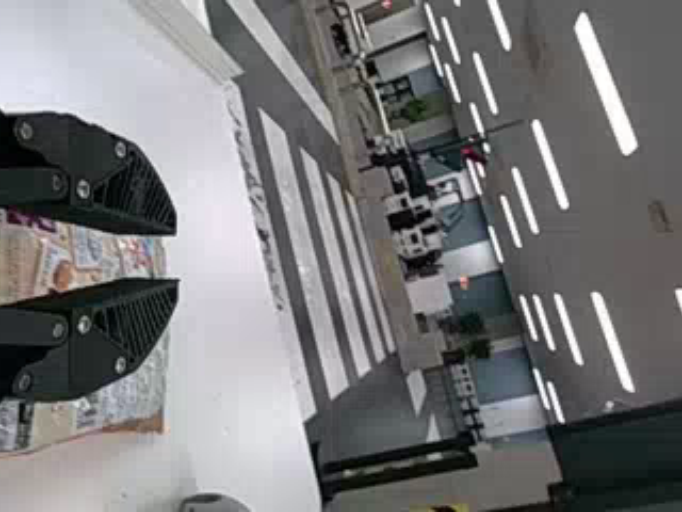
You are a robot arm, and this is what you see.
1. Camera-to-point at column 163, row 65 range? (in m) Number only.
0.6
2. Give me the depth of the point at column 252, row 50. (in m) Number only.
3.8
3. What depth does the camera see the point at column 371, row 449 at? (in m) Number only.
3.9
4. Are the camera and the point at column 572, row 150 less than 7 m apart?
yes
